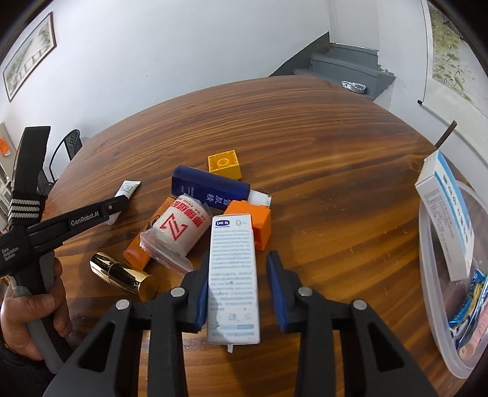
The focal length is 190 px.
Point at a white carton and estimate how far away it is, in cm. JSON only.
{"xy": [232, 318], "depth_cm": 7.4}
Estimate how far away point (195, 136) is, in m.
0.301
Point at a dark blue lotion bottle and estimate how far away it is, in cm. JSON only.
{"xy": [214, 189], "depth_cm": 15.1}
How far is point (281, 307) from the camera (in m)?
0.071
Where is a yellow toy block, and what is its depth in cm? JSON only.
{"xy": [224, 164], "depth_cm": 19.4}
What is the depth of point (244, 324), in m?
0.072
